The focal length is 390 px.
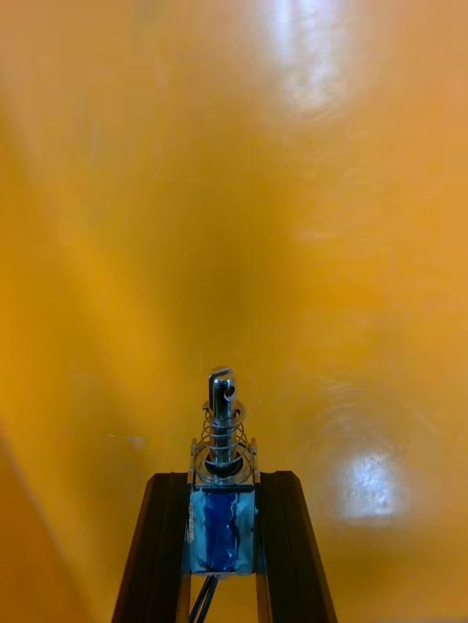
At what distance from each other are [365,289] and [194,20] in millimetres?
86

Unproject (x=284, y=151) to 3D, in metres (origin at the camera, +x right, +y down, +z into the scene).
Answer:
(0.014, -0.043, 0.105)

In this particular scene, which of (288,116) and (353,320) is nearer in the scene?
(288,116)

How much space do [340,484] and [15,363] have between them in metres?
0.126

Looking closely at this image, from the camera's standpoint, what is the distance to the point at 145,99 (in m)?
0.102

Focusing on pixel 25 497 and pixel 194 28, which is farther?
pixel 25 497

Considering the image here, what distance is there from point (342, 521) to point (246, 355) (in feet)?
0.268

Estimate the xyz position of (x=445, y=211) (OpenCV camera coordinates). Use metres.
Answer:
(0.059, -0.028, 0.108)

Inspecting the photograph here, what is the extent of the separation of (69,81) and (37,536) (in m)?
0.177

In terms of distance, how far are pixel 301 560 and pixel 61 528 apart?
5.27 inches

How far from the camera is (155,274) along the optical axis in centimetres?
12.1

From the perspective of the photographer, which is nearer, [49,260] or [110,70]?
[110,70]

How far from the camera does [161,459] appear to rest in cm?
14.9

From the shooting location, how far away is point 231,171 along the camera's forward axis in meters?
0.108

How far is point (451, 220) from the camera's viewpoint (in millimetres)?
109

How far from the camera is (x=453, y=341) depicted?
0.403 ft

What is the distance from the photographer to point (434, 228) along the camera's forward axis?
0.362ft

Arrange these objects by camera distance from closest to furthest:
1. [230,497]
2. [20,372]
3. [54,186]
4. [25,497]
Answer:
[230,497] < [54,186] < [20,372] < [25,497]

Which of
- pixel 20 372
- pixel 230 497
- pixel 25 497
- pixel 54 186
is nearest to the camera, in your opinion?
pixel 230 497

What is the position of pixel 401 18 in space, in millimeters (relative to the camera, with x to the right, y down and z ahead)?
(40, -70, 92)

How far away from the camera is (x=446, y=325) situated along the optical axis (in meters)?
0.121

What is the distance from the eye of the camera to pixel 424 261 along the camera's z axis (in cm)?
11.4

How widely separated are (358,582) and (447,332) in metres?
0.117
